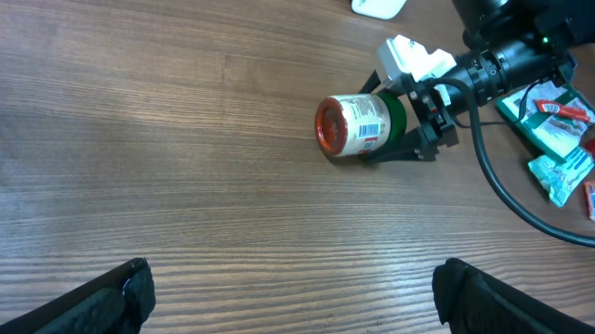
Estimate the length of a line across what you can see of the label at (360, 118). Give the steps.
Actual span ≈ 6.0 cm
Opposite edges: (358, 95), (365, 151)
Apparent span = √((365 - 358)² + (151 - 95)²) = 56 px
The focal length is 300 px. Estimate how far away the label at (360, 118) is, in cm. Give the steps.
Depth = focal length · actual span / apparent span = 300 · 6.0 / 56 = 32.1 cm
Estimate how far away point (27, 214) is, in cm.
23.2
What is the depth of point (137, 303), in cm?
8.6
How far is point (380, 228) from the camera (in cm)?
34.7
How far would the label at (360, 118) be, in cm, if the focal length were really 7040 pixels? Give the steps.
Depth = focal length · actual span / apparent span = 7040 · 6.0 / 56 = 754.3 cm
